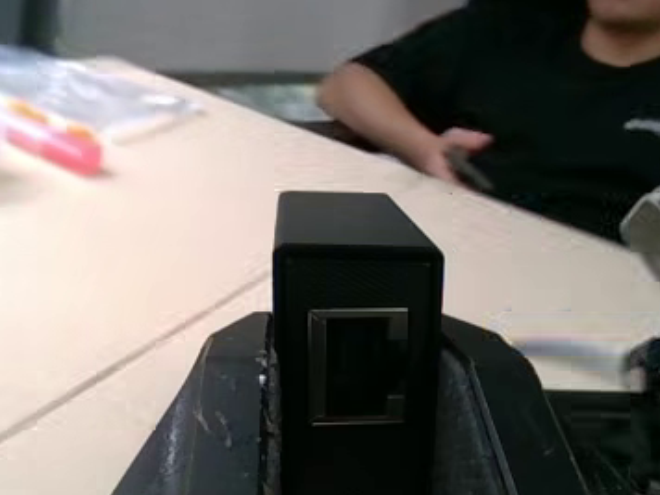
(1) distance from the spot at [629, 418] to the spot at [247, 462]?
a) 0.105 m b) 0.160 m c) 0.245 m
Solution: b) 0.160 m
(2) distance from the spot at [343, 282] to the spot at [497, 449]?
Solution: 0.026 m
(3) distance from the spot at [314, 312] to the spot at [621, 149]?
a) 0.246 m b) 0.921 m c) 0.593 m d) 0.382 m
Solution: b) 0.921 m
